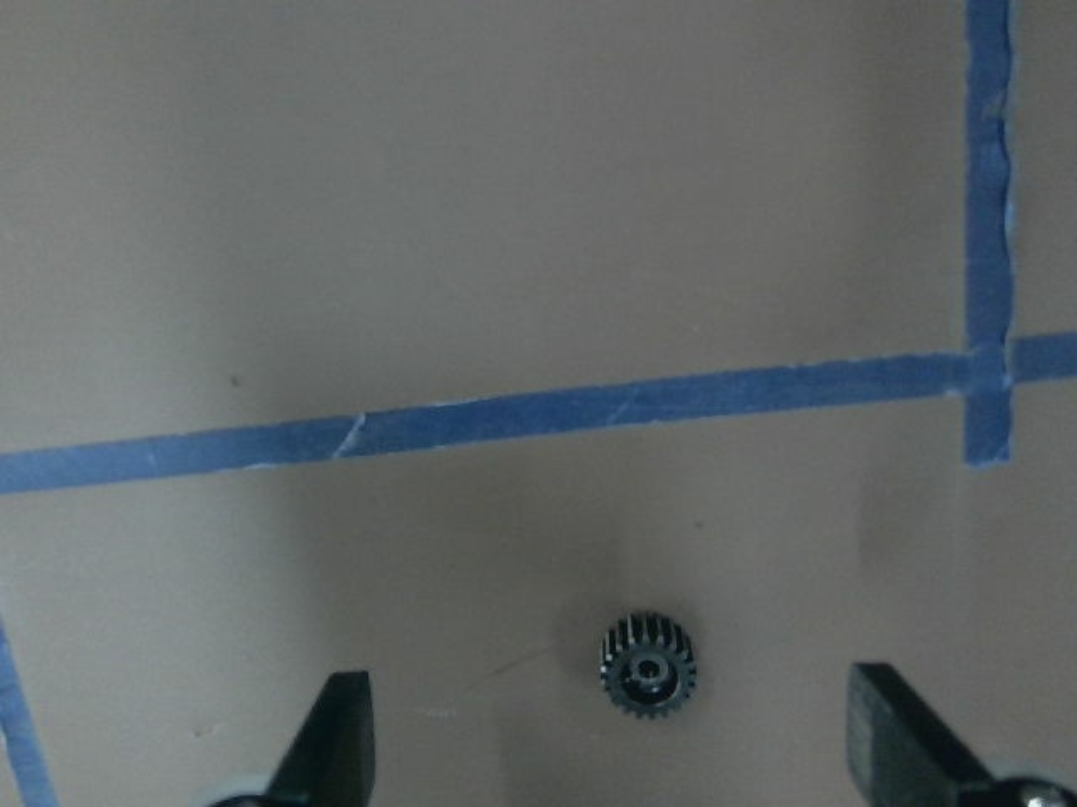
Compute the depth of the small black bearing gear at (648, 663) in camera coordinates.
The camera is 183 millimeters from the small black bearing gear at (648, 663).
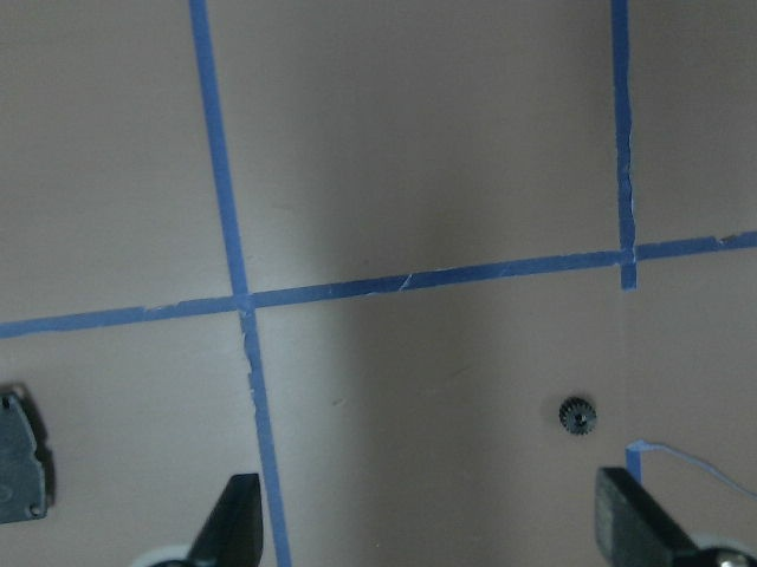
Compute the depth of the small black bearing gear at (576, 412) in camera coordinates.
The camera is 357 millimeters from the small black bearing gear at (576, 412).
